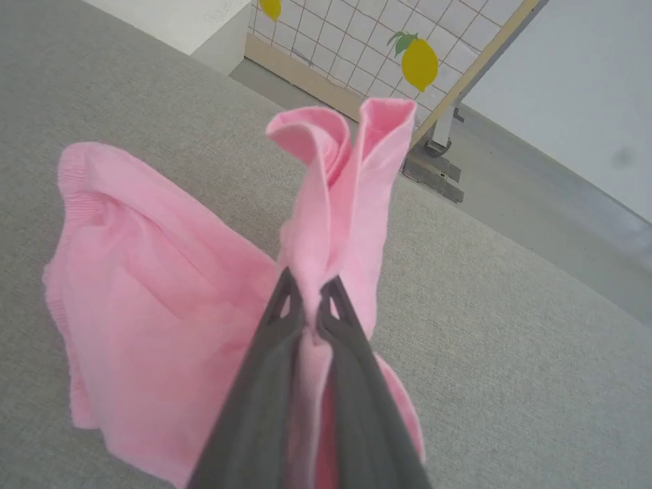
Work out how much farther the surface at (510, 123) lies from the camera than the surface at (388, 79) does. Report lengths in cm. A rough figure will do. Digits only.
16
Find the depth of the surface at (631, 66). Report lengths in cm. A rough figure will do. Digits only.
71
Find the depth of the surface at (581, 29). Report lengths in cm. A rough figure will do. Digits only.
69
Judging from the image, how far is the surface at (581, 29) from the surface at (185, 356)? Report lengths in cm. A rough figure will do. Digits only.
93
